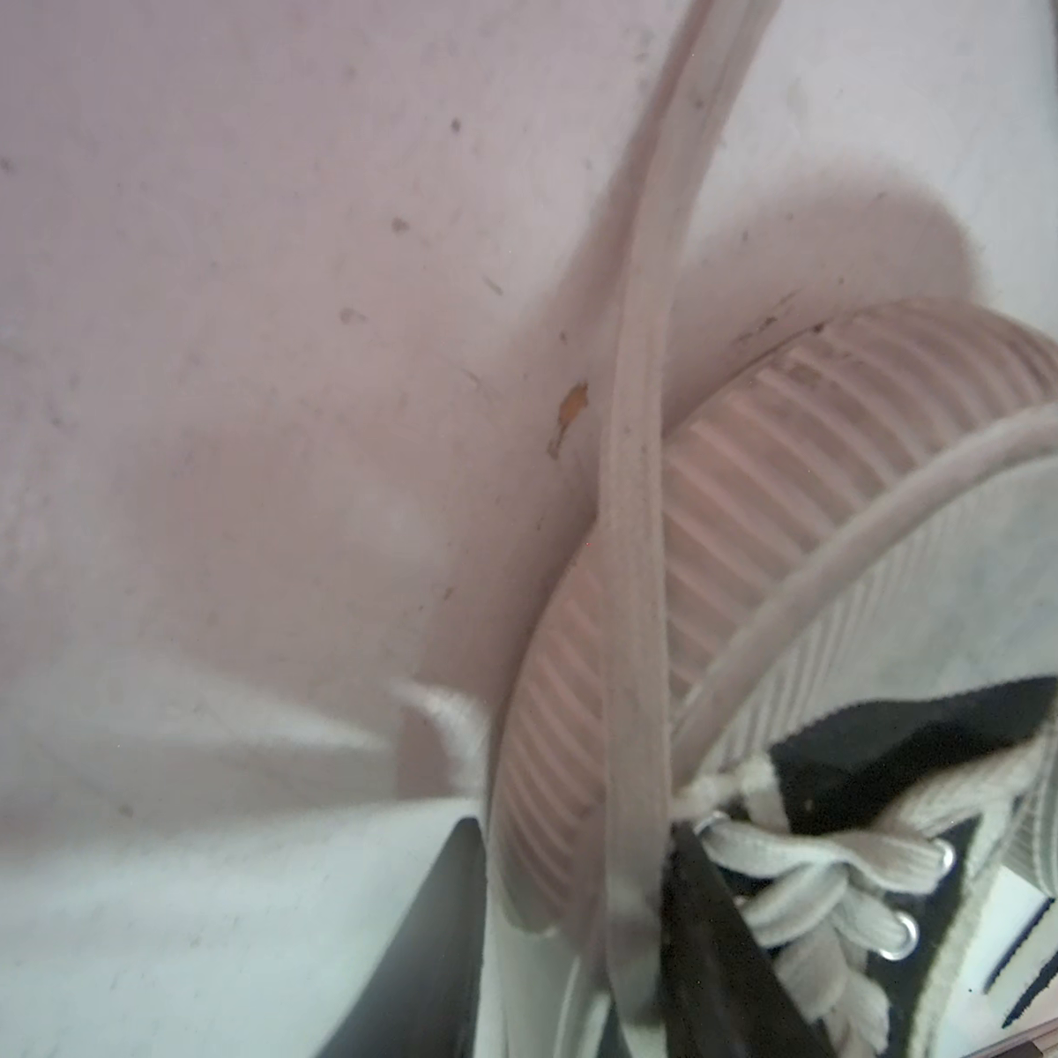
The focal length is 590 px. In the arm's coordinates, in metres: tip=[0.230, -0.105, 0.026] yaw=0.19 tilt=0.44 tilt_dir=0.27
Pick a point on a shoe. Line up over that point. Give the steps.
Shoe: pixel (892, 494)
Where the gripper would land: (562, 856)
Gap right in the image ≈ 0.037 m
Gap up in the image ≈ 0.058 m
Image right, in the arm's axes = (cos(yaw), sin(yaw)) = (cos(0.19), sin(0.19)) = (0.982, 0.189)
Image up, in the arm's axes = (-sin(yaw), cos(yaw)) = (-0.189, 0.982)
Move = gap right × image right + gap up × image up = 0.037 × (0.982, 0.189) + 0.058 × (-0.189, 0.982) = (0.025, 0.064) m
Target = tip + move = (0.230, -0.105) + (0.025, 0.064) = (0.255, -0.041) m
Length of the move = √(0.025² + 0.064²) = 0.069 m
Already lined up (within 0.02 m)? 0.069 ≥ 0.02, so no
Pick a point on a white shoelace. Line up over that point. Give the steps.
White shoelace: pixel (822, 912)
Where the gripper would land: (562, 856)
Gap right in the image ≈ 0.038 m
Gap up in the image ≈ -0.010 m
Image right, in the arm's axes = (cos(yaw), sin(yaw)) = (cos(0.19), sin(0.19)) = (0.982, 0.189)
Image up, in the arm's axes = (-sin(yaw), cos(yaw)) = (-0.189, 0.982)
Move = gap right × image right + gap up × image up = 0.038 × (0.982, 0.189) + (-0.010) × (-0.189, 0.982) = (0.039, -0.003) m
Target = tip + move = (0.230, -0.105) + (0.039, -0.003) = (0.269, -0.108) m
Length of the move = √(0.039² + (-0.003)²) = 0.039 m
Already lined up (within 0.02 m)? 0.039 ≥ 0.02, so no
